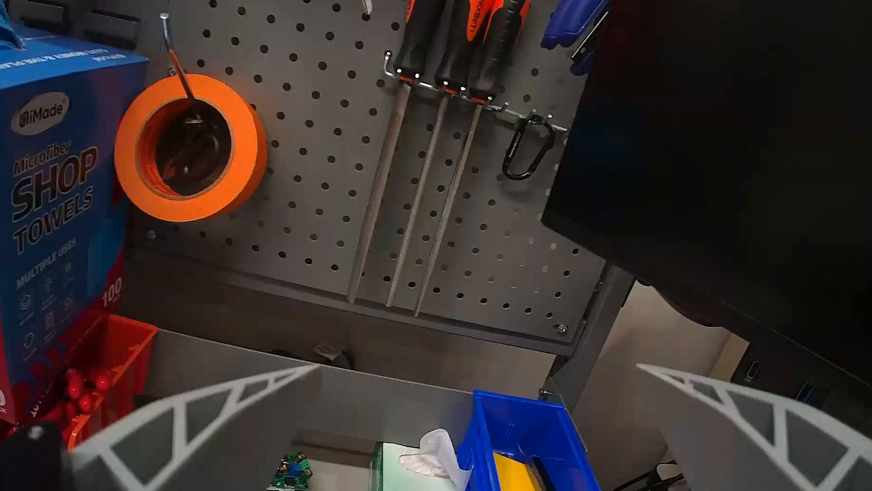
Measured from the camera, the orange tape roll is 37.0cm away.
